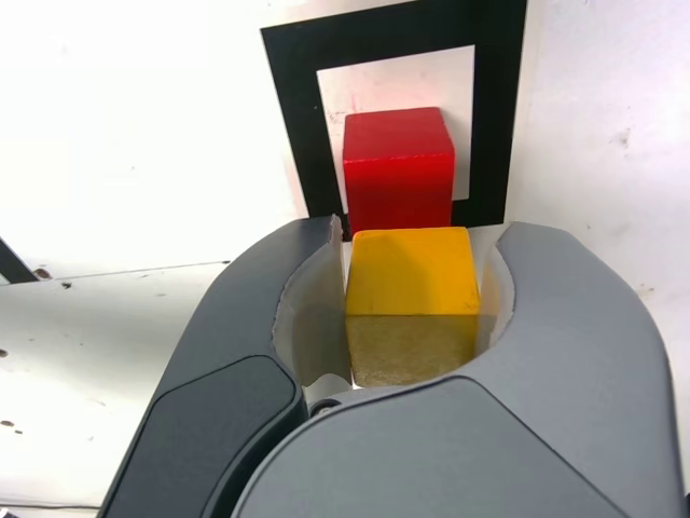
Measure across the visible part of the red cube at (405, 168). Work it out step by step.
Physical size ≈ 3.8 cm
Edge pixels: (343, 173), (454, 165)
Size in pixels = √((454 - 343)² + (173 - 165)²) = 111 px
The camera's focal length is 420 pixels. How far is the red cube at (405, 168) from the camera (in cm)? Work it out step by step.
Depth = focal length × physical size / size in pixels = 420 × 3.8 / 111 = 14.4 cm
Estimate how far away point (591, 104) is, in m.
0.17
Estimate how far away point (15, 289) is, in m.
0.25
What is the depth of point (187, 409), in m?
0.07
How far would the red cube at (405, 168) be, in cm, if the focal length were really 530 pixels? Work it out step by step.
Depth = focal length × physical size / size in pixels = 530 × 3.8 / 111 = 18.1 cm
